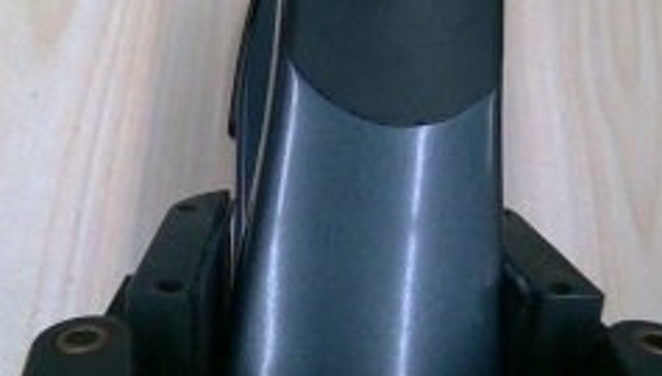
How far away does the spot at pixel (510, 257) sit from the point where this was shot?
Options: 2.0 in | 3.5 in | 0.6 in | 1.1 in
3.5 in
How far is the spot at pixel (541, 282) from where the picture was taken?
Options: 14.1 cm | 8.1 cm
8.1 cm
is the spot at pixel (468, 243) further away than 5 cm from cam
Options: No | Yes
Yes
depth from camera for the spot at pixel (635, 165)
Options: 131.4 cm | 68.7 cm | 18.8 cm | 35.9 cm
18.8 cm
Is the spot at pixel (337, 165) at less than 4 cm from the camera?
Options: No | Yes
No
